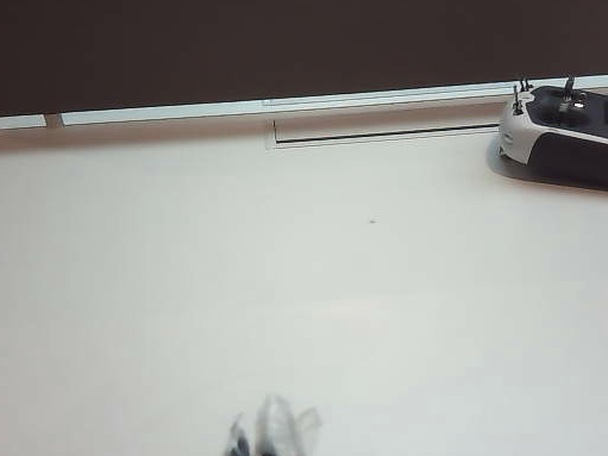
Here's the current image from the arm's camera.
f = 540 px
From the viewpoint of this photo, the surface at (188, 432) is 286 mm away.
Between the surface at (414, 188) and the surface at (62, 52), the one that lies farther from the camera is the surface at (62, 52).
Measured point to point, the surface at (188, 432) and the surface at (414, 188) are 344 mm apart.
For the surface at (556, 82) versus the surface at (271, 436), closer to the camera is the surface at (271, 436).
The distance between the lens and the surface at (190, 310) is 383 mm.
